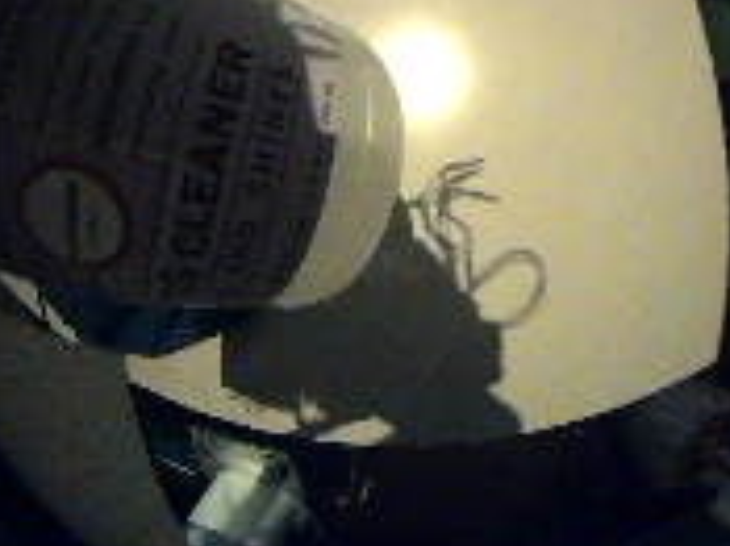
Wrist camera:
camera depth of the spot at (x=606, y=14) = 153 millimeters
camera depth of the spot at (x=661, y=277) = 215 millimeters
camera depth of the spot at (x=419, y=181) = 228 millimeters
